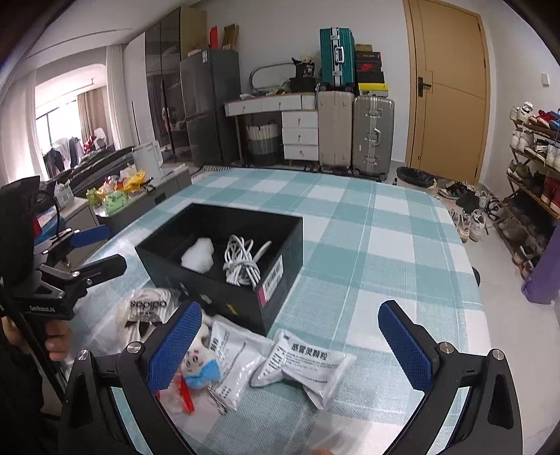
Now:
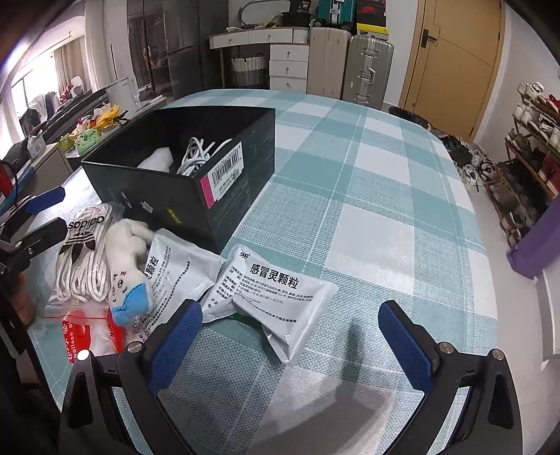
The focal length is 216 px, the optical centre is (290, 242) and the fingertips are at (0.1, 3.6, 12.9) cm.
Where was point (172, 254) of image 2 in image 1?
[230, 337]
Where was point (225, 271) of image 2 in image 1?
[274, 349]
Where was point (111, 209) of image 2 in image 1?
[170, 294]
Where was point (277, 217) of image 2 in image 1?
[308, 306]
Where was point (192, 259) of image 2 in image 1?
[248, 341]
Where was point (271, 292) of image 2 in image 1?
[307, 363]
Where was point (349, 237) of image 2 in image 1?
[364, 317]
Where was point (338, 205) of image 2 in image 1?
[355, 292]
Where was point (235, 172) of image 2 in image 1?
[277, 277]
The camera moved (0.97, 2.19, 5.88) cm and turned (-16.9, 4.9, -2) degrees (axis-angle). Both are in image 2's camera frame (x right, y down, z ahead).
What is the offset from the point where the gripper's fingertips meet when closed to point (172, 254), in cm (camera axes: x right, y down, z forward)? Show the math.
In image 1: (230, 337)
Lens distortion: too large to triangulate
Depth by eye ≈ 13.5 cm
Right of the camera ≈ -8.4 cm
Down from the camera ≈ 0.9 cm
From the fingertips = (right, down, depth) − fingertips = (-8.4, 0.9, 13.5) − (0.1, 3.6, 12.9) = (-8.5, -2.7, 0.6) cm
Between the fingers? no
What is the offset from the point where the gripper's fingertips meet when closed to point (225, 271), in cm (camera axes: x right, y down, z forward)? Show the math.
In image 1: (274, 349)
Lens distortion: small
Corrected for the turn = (274, 349) rotated by (16.9, -4.9, 2) degrees = (255, 278)
Parallax in x = 255 − 225 = 30 px
Pixels from centre = 255 − 290 = -35 px
Depth = (focal length × move right − pixels from centre × move ahead) ÷ parallax = (216 × 0.97 − (-35) × 5.88) ÷ 30 = (209.52 − (-205.8)) ÷ 30 = 415.32 ÷ 30 = 13.8 cm
Right of the camera = (x − centre x) × depth ÷ focal length = (225 − 290) × 13.8 ÷ 216 = -4.2 cm
Down from the camera = (y − centre y) × depth ÷ focal length = (271 − 242) × 13.8 ÷ 216 = 1.9 cm
From the fingertips = (right, down, depth) − fingertips = (-4.2, 1.9, 13.8) − (0.1, 3.6, 12.9) = (-4.3, -1.7, 0.9) cm
Between the fingers? maybe
